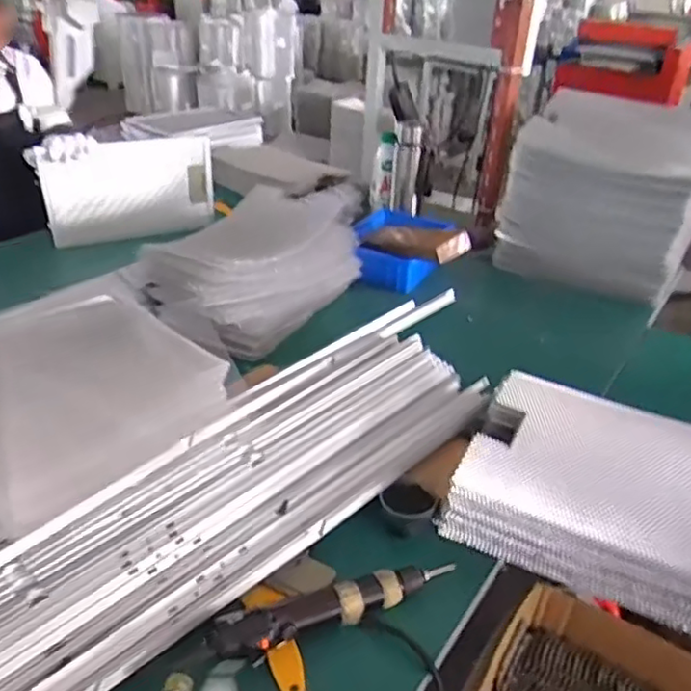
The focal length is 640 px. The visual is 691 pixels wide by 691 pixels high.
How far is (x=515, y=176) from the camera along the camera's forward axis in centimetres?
120.9

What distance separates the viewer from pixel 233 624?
0.551 metres

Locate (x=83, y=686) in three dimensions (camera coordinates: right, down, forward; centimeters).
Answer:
(-22.1, 28.8, 52.8)

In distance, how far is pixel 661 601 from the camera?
60.2 centimetres

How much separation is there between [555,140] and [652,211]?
0.754 feet

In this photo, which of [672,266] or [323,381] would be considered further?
[672,266]

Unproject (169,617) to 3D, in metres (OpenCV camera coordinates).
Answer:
(-0.163, 0.252, 0.583)

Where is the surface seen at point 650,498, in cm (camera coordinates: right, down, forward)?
(37.2, 18.7, 75.8)

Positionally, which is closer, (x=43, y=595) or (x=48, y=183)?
(x=43, y=595)

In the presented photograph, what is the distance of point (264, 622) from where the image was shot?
1.845 feet

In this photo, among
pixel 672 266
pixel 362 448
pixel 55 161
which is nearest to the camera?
pixel 362 448

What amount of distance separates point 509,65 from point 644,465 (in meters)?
0.823

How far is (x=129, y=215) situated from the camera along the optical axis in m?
1.348

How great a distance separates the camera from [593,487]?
81.6 centimetres

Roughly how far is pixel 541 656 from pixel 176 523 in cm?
47.7

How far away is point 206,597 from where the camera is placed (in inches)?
23.65

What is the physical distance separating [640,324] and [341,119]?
5.521 feet

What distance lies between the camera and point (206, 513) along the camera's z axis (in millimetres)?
665

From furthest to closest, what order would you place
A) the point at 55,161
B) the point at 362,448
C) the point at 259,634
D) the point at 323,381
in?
1. the point at 55,161
2. the point at 323,381
3. the point at 362,448
4. the point at 259,634

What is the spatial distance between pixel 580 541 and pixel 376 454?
25.2 cm

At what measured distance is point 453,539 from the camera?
27.59 inches

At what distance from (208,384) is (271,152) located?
1.223 m

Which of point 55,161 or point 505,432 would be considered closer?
point 505,432
